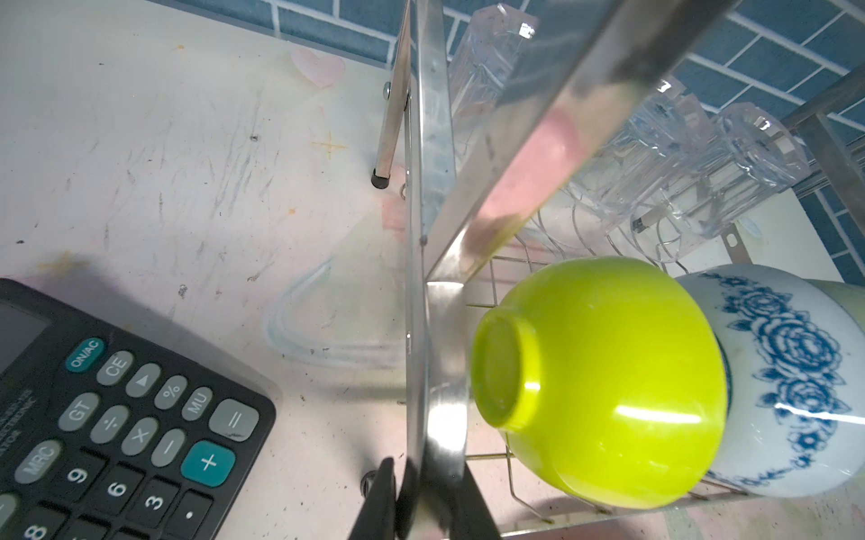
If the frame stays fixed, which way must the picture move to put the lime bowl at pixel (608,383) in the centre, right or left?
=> left
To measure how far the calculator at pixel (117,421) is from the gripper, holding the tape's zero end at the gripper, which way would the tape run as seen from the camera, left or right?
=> left
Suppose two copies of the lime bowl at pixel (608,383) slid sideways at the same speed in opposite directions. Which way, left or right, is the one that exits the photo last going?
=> left
